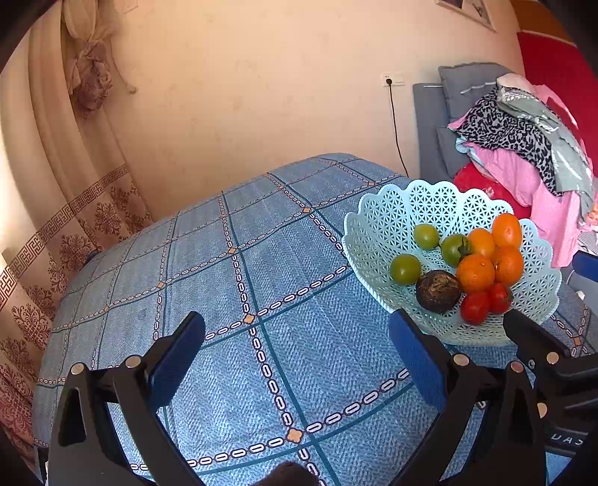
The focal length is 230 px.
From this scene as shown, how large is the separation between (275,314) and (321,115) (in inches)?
45.10

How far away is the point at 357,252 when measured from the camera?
0.631 feet

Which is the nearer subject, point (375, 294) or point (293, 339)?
point (375, 294)

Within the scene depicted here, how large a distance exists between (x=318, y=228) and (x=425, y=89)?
1.42 metres

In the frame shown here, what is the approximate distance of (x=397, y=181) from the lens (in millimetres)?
359

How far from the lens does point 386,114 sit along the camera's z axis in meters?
1.15

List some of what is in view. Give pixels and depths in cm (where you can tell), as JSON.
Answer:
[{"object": "basket", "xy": [374, 231], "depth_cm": 22.6}, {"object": "curtain", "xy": [74, 224]}]

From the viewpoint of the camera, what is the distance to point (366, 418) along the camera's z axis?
0.13 m

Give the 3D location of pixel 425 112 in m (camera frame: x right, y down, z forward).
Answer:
(0.821, -0.850, 1.108)

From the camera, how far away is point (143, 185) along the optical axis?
0.97 meters

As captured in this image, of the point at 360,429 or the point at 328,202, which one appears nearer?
the point at 360,429

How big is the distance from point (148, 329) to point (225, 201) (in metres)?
0.33

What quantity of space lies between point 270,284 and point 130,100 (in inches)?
45.84

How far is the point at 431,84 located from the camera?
1003 mm

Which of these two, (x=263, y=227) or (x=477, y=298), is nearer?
(x=477, y=298)

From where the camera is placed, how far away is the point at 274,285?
0.26 m

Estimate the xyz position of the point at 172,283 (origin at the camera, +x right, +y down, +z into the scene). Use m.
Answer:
(-0.184, 0.054, 0.303)

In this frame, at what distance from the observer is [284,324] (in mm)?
212
